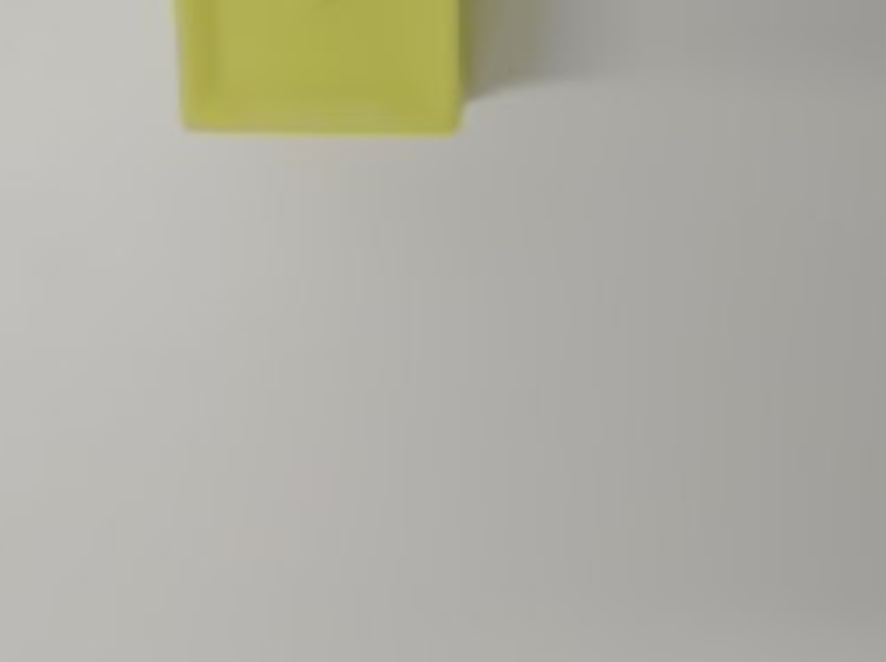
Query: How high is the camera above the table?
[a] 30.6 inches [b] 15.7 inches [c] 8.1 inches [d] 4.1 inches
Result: [b]
